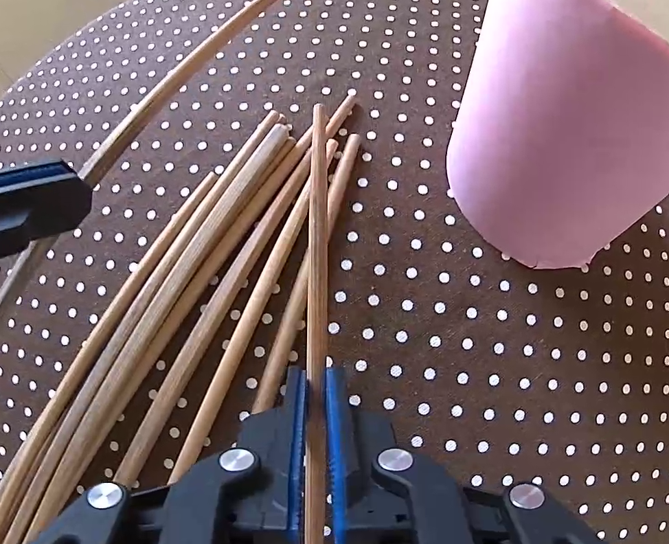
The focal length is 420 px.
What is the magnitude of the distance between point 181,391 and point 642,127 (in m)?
0.148

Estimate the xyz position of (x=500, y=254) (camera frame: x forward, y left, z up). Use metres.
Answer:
(0.144, -0.059, 0.006)

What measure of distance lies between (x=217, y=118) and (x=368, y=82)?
6.7cm

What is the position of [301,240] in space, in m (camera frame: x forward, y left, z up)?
(0.148, 0.011, 0.011)

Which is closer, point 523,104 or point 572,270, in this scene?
point 523,104

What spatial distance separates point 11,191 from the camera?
0.083 metres

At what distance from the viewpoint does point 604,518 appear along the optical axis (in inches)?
4.31

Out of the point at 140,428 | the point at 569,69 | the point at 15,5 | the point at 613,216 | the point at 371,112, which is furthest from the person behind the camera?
the point at 15,5

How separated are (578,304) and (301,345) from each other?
0.101 m

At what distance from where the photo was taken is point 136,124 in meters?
0.114

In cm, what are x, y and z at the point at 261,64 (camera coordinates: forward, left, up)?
(17.7, 3.3, 9.6)

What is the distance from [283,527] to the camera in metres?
0.062

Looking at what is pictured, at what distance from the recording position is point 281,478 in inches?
2.89

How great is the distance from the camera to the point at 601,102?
0.230 feet

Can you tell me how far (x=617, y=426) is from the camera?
0.397ft

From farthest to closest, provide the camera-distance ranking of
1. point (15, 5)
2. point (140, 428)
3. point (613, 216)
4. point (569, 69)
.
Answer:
point (15, 5)
point (140, 428)
point (613, 216)
point (569, 69)

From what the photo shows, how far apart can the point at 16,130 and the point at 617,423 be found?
31.1 cm

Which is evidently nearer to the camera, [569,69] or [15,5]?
[569,69]

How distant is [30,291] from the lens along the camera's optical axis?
0.475 feet

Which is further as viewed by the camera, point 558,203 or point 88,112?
point 88,112

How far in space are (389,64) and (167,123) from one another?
0.102 m

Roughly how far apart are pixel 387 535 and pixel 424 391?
0.070 meters

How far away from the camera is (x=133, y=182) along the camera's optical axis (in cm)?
15.9
